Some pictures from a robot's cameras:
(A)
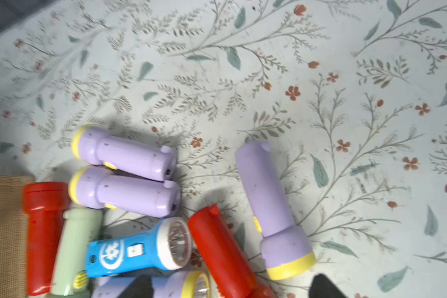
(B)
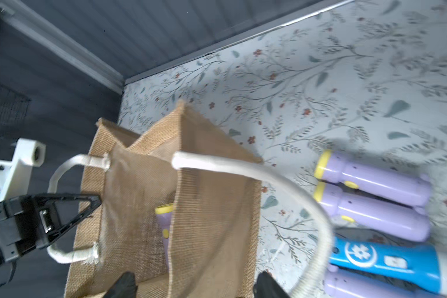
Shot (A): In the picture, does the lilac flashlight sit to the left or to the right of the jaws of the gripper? left
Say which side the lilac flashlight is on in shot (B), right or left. right
